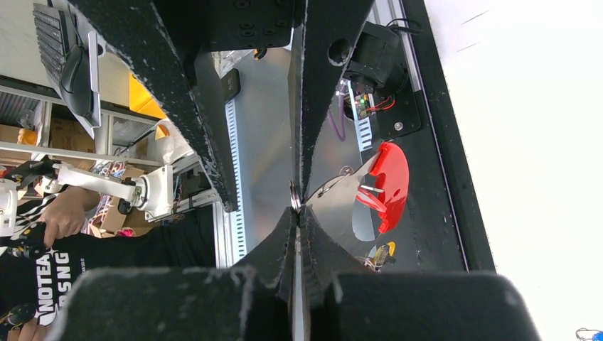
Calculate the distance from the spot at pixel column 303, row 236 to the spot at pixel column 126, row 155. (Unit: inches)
132.8
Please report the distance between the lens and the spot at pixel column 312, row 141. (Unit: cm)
12.3
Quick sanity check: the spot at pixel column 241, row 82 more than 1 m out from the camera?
no
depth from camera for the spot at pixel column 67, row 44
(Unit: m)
0.473
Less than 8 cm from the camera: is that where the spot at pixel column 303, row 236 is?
no
